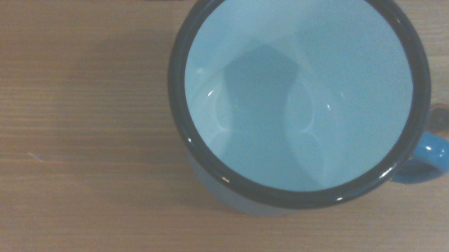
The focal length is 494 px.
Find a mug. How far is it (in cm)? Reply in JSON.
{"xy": [301, 88], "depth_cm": 24.0}
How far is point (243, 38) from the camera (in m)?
0.218
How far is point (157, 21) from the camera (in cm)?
25.9
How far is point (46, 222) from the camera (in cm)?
24.3
